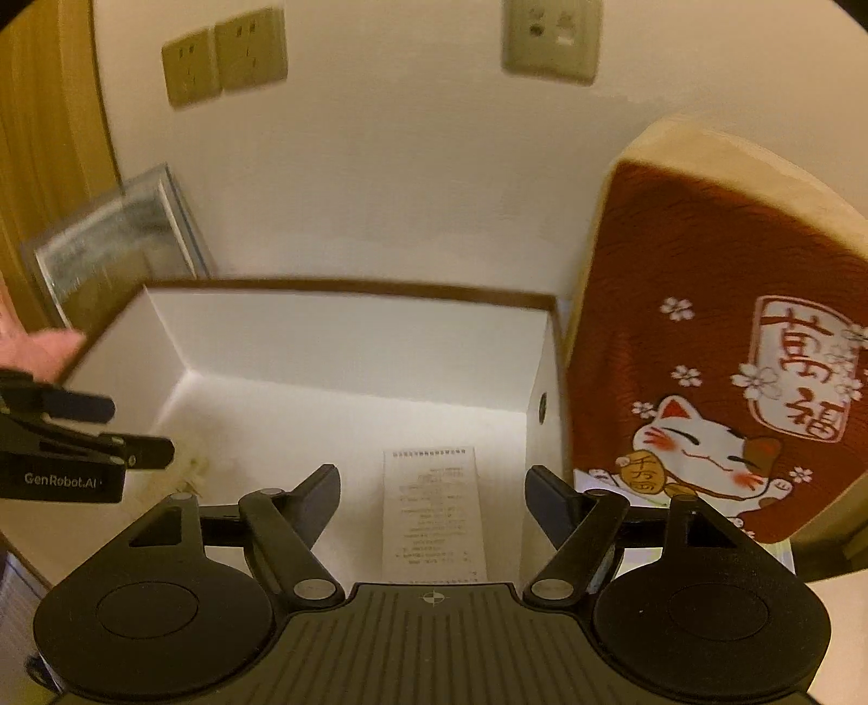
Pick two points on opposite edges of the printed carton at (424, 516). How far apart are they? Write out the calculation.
Real span ~ 5.8 cm
Edges: (383, 518), (481, 514)
Span in the image = sqrt((481 - 383)**2 + (518 - 514)**2) = 98 px
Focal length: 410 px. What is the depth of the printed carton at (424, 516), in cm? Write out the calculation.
Distance from the camera = focal length * real span / span in the image = 410 * 5.8 / 98 = 24.3 cm
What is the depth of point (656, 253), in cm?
16.4
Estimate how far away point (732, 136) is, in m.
0.209
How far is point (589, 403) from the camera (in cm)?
24.0
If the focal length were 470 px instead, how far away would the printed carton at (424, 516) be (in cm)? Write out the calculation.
Distance from the camera = focal length * real span / span in the image = 470 * 5.8 / 98 = 27.8 cm
